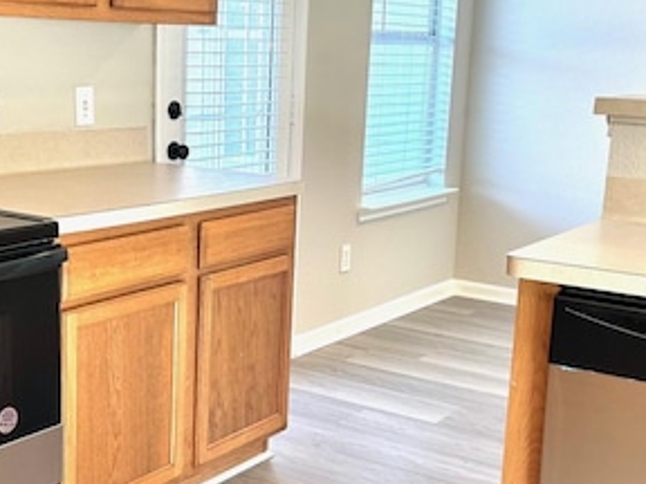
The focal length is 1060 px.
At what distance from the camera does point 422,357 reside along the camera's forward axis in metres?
4.65

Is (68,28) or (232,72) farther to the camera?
(232,72)

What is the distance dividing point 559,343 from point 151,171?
5.18 feet

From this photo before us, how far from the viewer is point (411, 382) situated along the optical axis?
429 cm

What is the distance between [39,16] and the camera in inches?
104

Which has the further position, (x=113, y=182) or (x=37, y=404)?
(x=113, y=182)

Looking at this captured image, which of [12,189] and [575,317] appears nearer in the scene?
[575,317]

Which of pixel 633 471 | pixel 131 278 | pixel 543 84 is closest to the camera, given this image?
pixel 633 471

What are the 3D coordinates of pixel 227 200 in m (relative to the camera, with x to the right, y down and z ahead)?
(-0.26, -0.11, 2.90)

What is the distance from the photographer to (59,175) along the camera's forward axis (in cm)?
302

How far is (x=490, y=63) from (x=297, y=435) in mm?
2773

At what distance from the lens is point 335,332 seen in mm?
4804

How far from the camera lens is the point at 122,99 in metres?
3.38

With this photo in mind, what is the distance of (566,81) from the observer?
5449 millimetres

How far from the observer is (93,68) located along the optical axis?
10.7 ft

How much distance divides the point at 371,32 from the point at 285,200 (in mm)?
1844

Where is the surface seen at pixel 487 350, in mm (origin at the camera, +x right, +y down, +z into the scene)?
(735, 490, 4817)

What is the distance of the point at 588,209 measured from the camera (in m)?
5.41

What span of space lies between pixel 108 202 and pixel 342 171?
2.21 metres

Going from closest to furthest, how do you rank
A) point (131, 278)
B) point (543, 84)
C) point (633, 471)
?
point (633, 471) → point (131, 278) → point (543, 84)

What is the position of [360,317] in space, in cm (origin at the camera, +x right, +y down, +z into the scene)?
(17, 35, 501)

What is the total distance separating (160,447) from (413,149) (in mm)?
2943

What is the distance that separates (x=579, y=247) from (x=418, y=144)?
328 centimetres
